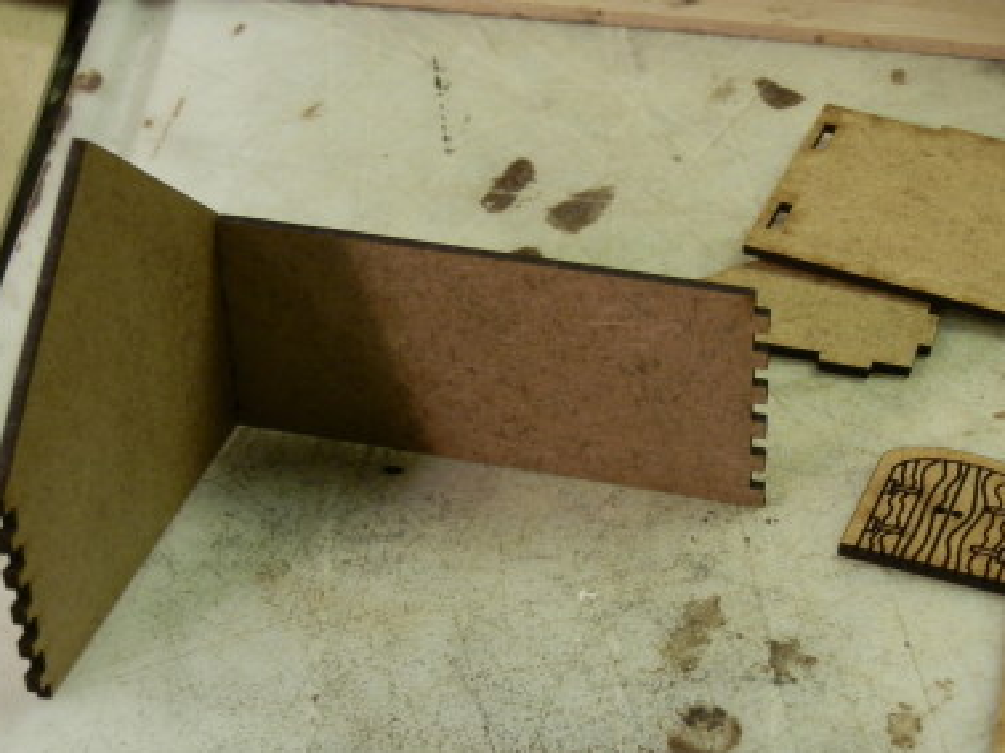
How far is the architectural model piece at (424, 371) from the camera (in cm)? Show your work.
Edges: (6, 419), (766, 419)
Actual span ≈ 13.9 cm
Span in the image = 766 - 6 = 760 px
Focal length ≈ 2510 px
Depth = focal length * actual span / span in the image = 2510 * 13.9 / 760 = 45.9 cm
